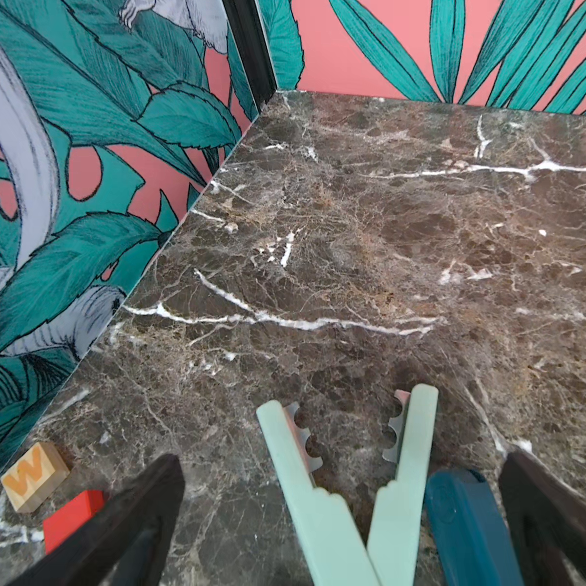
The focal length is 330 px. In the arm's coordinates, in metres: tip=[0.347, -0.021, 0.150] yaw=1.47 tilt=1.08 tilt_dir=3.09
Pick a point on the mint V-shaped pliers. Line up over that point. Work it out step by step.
Mint V-shaped pliers: at (335, 512)
Spot straight below the gripper: (358, 500)
Gap right in the image ≈ -0.012 m
Gap up in the image ≈ -0.006 m
Image right, in the arm's axes = (cos(yaw), sin(yaw)) = (cos(1.47), sin(1.47)) = (0.101, 0.995)
Image up, in the arm's axes = (-sin(yaw), cos(yaw)) = (-0.995, 0.101)
Move = gap right · image right + gap up · image up = -0.012 · (0.101, 0.995) + (-0.006) · (-0.995, 0.101) = (0.005, -0.013) m
Goal = tip + move = (0.347, -0.021) + (0.005, -0.013) = (0.352, -0.034) m
Distance to move = √(0.005² + (-0.013)²) = 0.014 m
Lined up before the move (within 0.02 m)? 0.014 < 0.02, so yes
